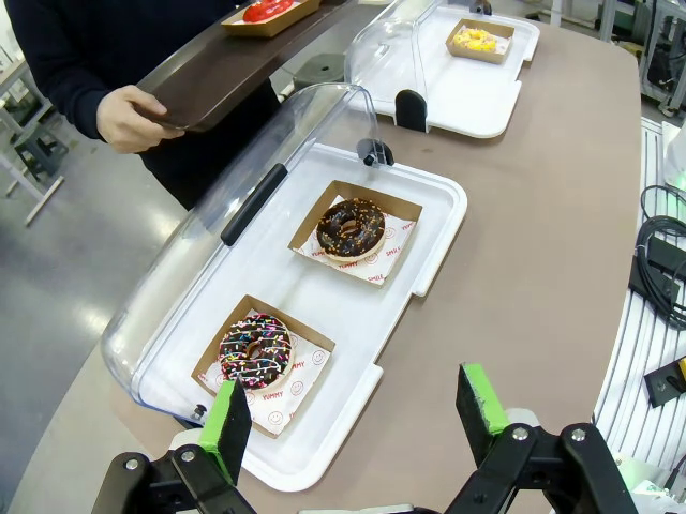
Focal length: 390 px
Operator: With 12 o'clock as straight ahead, which is closer to the direction of the brown cardboard box at (501, 31) for a viewer in front of the camera looking back at it: 9 o'clock or 3 o'clock?
Robot: 9 o'clock
Operator: If x were measured rightward from the left edge, which of the brown cardboard box at (501, 31) and the image centre would have the higher x, the centre or the object?
Robot: The object
